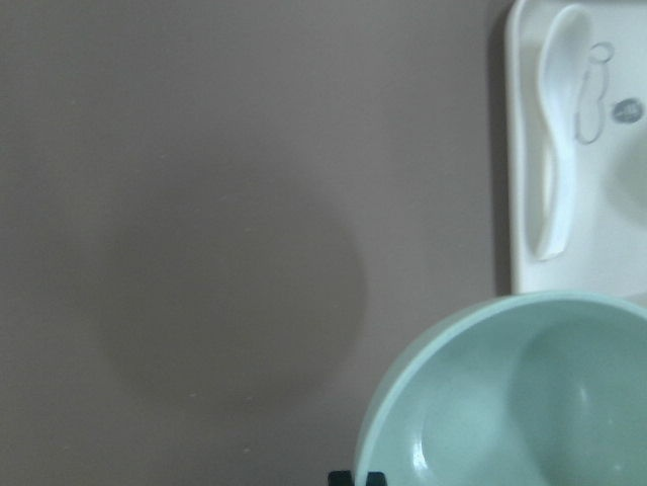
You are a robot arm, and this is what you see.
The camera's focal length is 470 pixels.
camera to the spot at column 318, row 210 distance pls
(a) 258mm (b) 676mm (c) 417mm
-> a
Can you tell if the spot at column 276, row 350 is closer to the camera than the spot at column 145, row 46?
(a) No (b) Yes
-> a
What distance separates the spot at column 118, row 362 from the camera?
(a) 49mm (b) 511mm (c) 107mm (d) 234mm
-> d
Give the 3D distance separating the spot at column 276, row 350 and the spot at column 318, row 210.
(a) 41mm (b) 81mm
-> b
